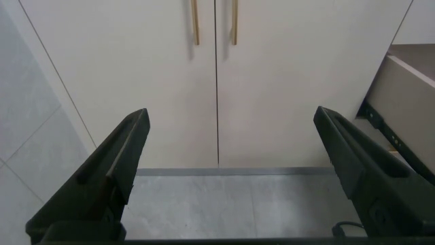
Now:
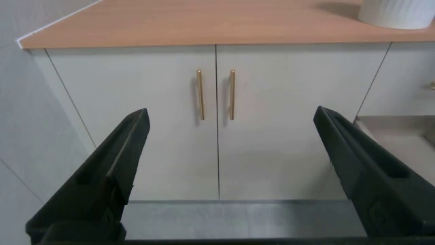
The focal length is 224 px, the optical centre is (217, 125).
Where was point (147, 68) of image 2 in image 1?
out of view
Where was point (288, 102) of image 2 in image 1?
[305, 22]
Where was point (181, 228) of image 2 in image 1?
[173, 201]
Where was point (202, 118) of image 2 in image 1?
[197, 44]
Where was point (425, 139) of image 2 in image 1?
out of view
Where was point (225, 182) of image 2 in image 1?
[226, 143]
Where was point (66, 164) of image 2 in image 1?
[28, 104]
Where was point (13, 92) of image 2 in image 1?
out of view
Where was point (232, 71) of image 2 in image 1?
out of view
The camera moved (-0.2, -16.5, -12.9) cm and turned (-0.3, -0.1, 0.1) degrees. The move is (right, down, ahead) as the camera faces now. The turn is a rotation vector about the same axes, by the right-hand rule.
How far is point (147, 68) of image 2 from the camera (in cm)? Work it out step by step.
Match in image 1: out of view, so can't triangulate
Depth: about 54.6 cm
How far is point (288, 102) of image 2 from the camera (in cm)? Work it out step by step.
Match in image 1: (305, 22)
Lens distortion: small
Corrected for the turn = (305, 22) rotated by (0.3, 0.1, -0.1) degrees = (305, 20)
Parallax in y = 20 - 102 = -82 px
Pixels from centre = 20 - 125 = -105 px
Depth = (focal length * move down - pixels from centre * move ahead) / parallax = (224 * (-16.5) - (-105) * (-12.9)) / (-82) = (-3696 - 1354.5) / (-82) = -5050.5 / (-82) = 61.6 cm
